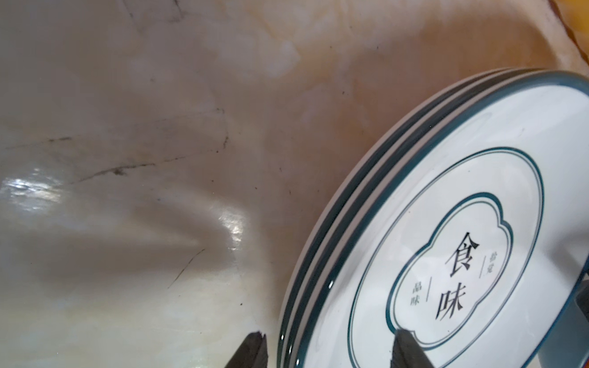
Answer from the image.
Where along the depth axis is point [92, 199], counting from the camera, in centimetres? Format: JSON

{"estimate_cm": 9.3}

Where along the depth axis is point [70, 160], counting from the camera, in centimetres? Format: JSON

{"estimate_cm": 8.7}

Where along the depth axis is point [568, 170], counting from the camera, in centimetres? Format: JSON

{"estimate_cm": 13.9}

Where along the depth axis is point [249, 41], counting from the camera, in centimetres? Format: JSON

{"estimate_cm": 9.1}

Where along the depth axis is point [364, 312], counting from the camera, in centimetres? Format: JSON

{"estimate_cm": 12.7}

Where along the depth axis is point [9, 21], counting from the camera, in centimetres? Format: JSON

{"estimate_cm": 7.4}

